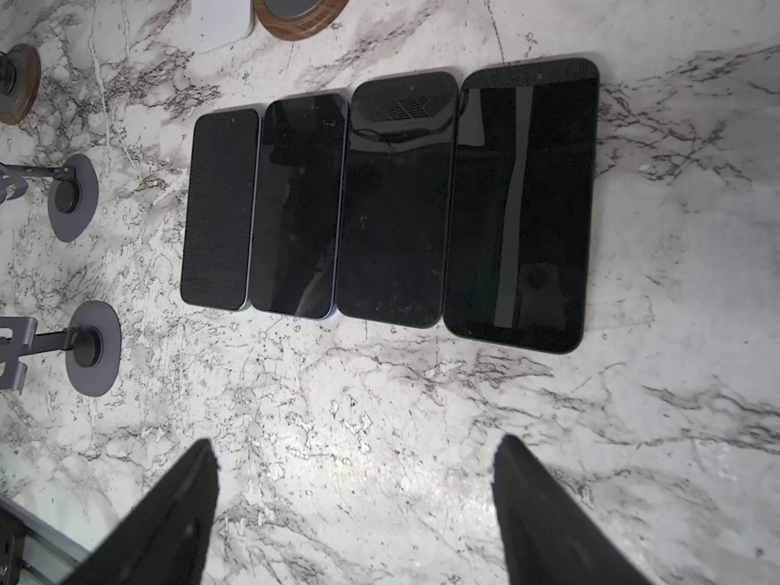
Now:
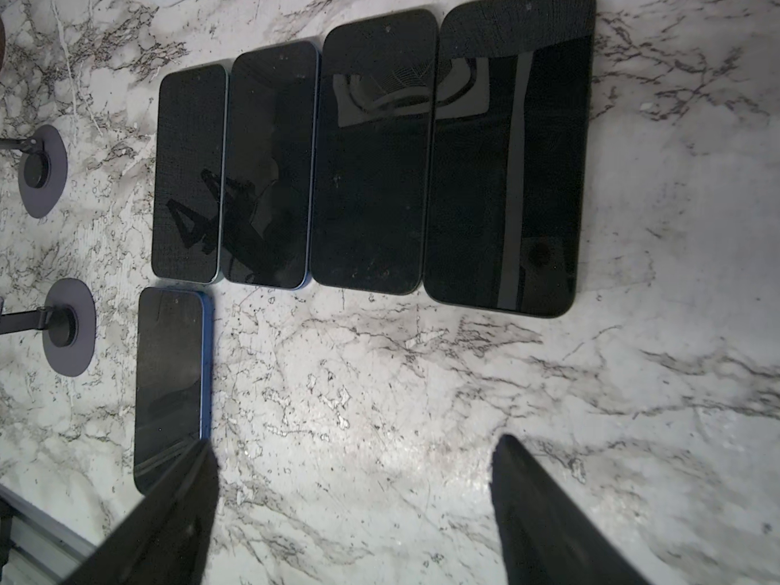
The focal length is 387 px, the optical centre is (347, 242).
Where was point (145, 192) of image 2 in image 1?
[175, 222]
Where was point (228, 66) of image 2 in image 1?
[261, 111]
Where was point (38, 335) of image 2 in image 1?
[61, 355]
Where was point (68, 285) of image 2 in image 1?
[94, 308]
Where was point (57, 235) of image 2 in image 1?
[84, 259]
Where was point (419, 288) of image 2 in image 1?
[439, 322]
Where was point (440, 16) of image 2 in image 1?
[460, 78]
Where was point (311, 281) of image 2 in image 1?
[336, 312]
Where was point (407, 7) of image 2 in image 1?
[429, 67]
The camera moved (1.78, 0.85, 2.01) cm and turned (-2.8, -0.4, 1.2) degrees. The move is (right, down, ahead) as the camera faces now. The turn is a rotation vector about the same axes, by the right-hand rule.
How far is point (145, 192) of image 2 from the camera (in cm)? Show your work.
Match in image 1: (175, 222)
Lens distortion: small
Without the rotation = (175, 222) rotated by (2.8, 0.4, -1.2) degrees = (177, 207)
Shift in x = 177 − 145 = 32 px
Pixels from centre = 177 − 347 = -170 px
Depth = (focal length × move right − pixels from centre × move ahead) / shift = (387 × 1.78 − (-170) × 2.01) / 32 = (688.86 − (-341.7)) / 32 = 1030.56 / 32 = 32.2 cm
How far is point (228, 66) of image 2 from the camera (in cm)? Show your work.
Match in image 1: (261, 111)
Lens distortion: small, but non-square pixels can throw off triangulation
Depth ≈ 28.3 cm
